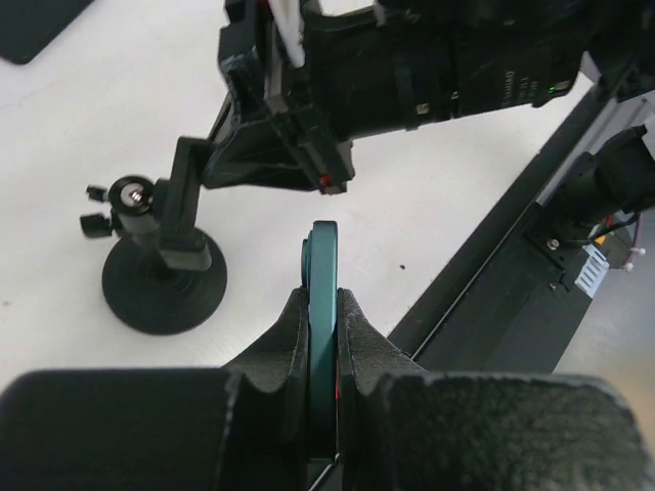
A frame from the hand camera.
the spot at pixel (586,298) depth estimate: 19.6 inches
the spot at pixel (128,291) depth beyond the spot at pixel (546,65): 8.1 inches
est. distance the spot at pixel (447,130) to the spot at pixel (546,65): 15.7 inches
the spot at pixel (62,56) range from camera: 17.2 inches
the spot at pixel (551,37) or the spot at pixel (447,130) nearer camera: the spot at pixel (551,37)
